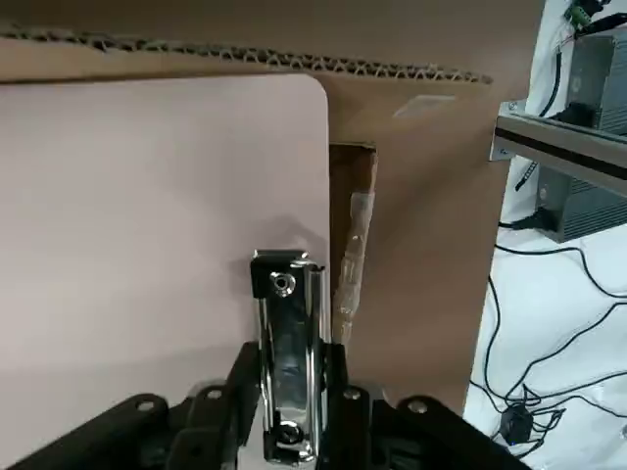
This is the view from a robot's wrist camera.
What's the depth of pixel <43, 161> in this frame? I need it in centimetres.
Somewhere near 13.0 centimetres.

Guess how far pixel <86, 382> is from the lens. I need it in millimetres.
Close to 153 millimetres.

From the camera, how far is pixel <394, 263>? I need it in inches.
That's 21.8 inches.

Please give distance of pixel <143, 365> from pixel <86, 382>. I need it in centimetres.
That's roughly 2.5 centimetres.

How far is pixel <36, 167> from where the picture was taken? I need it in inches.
Estimated at 5.1 inches.

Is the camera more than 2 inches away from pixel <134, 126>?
yep

